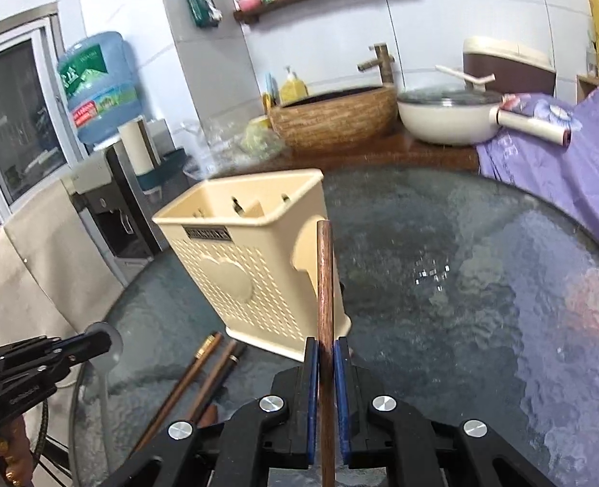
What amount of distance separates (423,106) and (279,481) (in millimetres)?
712

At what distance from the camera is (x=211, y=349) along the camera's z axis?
0.303 m

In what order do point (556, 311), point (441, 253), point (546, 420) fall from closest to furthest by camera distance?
point (546, 420), point (556, 311), point (441, 253)

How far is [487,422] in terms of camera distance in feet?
0.518

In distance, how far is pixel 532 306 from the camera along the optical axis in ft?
0.740

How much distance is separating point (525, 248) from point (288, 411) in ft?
1.191

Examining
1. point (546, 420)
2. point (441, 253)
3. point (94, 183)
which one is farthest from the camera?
point (94, 183)

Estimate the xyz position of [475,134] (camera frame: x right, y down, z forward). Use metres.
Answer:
(0.399, -0.264, 0.565)

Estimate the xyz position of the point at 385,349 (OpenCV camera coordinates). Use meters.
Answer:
(0.078, 0.096, 0.248)

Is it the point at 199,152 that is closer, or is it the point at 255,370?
the point at 255,370

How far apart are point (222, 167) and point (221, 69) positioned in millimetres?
403

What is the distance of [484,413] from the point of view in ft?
0.542

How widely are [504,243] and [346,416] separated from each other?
352 millimetres

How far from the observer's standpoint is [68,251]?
88.8cm

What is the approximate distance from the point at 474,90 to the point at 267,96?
31.14 inches

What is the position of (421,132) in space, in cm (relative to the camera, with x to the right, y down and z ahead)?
(29.0, -27.8, 64.5)

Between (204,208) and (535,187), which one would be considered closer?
(204,208)

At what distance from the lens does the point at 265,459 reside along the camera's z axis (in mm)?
57

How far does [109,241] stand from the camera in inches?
39.92

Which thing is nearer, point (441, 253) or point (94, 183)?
point (441, 253)

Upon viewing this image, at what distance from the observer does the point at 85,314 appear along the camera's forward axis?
943mm

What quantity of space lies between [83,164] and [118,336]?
2.979 ft

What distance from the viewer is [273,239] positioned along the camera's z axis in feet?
0.579
